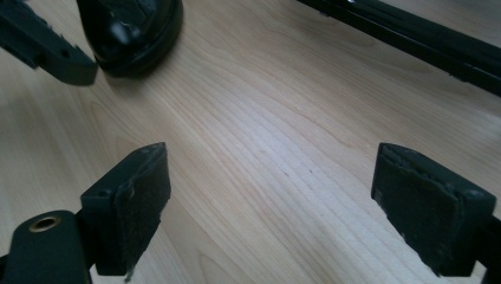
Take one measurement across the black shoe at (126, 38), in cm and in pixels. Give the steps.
Physical size: about 7.5 cm
Edges: (88, 38), (175, 38)
Apparent size = 175 - 88 = 87 px
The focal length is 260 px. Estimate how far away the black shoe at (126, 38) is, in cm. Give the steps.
Distance = focal length * physical size / apparent size = 260 * 7.5 / 87 = 22.4 cm
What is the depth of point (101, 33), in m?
0.217
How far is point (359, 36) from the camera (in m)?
0.234
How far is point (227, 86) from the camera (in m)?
0.232
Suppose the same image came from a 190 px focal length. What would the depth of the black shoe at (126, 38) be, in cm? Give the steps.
Distance = focal length * physical size / apparent size = 190 * 7.5 / 87 = 16.4 cm
